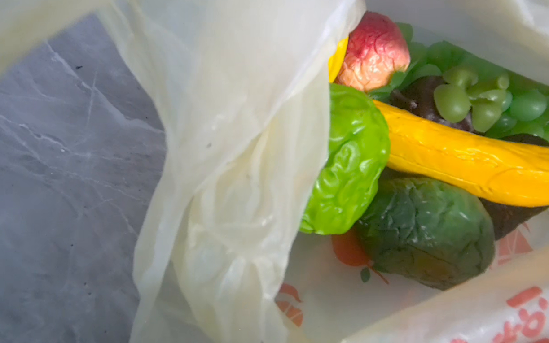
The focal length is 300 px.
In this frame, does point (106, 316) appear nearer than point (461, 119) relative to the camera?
Yes

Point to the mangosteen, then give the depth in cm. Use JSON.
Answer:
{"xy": [411, 98], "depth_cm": 19.9}

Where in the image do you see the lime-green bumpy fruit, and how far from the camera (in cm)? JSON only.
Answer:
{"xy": [346, 159], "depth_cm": 12.5}

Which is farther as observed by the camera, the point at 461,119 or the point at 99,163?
the point at 461,119

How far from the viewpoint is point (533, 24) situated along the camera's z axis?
5.73 inches

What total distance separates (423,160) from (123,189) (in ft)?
0.52

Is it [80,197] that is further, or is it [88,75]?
[88,75]

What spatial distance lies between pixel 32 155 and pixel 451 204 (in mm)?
210

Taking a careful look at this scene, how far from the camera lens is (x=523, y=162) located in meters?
0.17

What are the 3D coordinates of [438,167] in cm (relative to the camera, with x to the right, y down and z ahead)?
(8.7, -0.1, 16.9)

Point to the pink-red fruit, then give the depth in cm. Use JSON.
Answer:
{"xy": [374, 52], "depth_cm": 18.6}

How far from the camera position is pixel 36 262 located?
0.417 ft

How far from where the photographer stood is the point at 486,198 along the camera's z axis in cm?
18.2

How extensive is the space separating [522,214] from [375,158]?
0.398 feet

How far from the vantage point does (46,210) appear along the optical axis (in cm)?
13.5

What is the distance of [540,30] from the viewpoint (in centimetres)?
14.7

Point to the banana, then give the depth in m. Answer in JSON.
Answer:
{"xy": [486, 168], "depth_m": 0.171}

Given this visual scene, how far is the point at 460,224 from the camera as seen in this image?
0.15 metres

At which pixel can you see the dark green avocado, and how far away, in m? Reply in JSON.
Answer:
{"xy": [426, 228], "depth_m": 0.154}

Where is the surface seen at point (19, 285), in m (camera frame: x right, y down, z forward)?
(-0.113, 0.047, 0.122)

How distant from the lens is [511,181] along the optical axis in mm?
175
